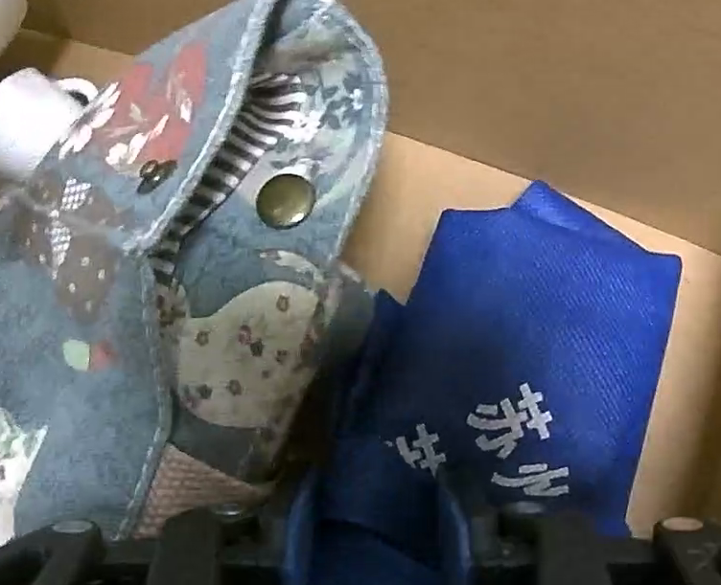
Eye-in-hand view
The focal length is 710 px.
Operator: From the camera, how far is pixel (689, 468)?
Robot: 6.7 in
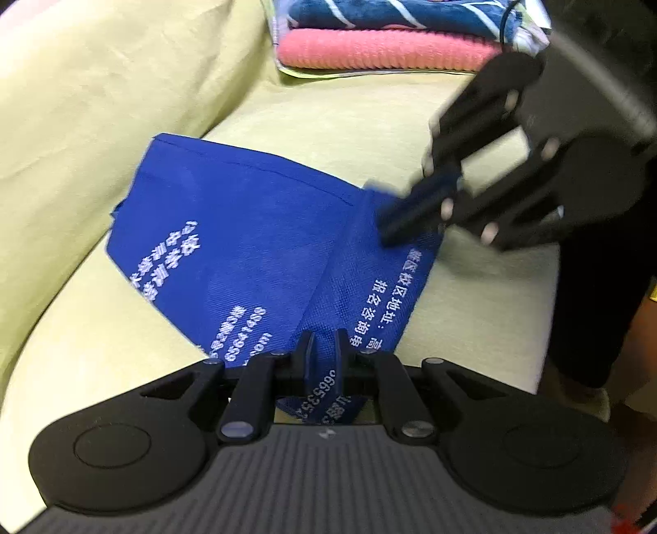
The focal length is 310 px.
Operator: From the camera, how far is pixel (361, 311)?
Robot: 6.1 in
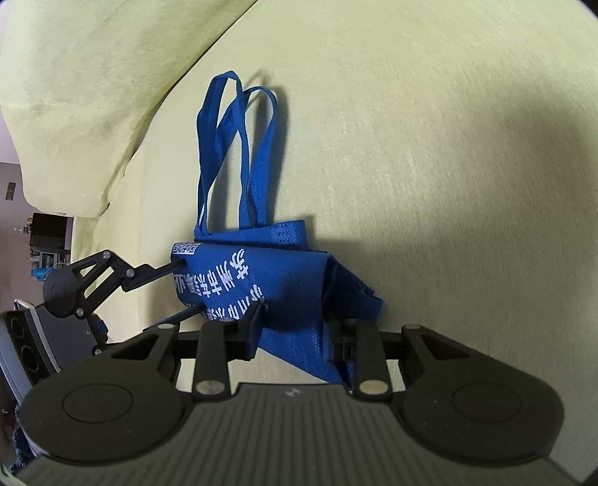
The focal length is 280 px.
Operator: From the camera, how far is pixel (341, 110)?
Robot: 6.8 in
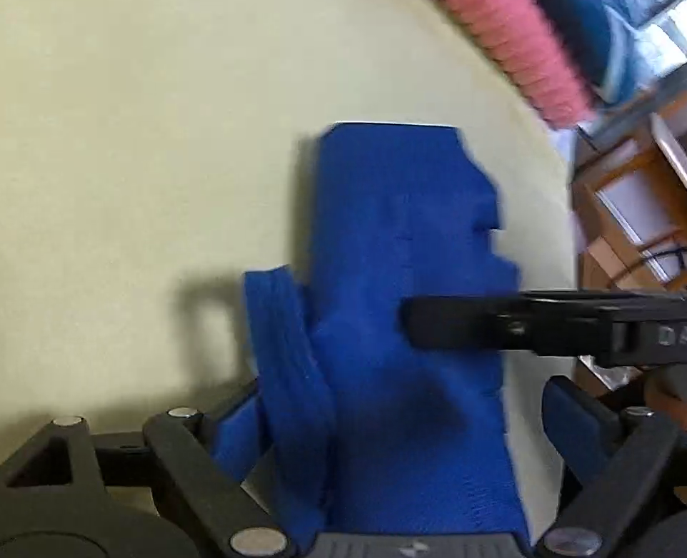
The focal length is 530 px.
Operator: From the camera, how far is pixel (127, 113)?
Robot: 7.0 in
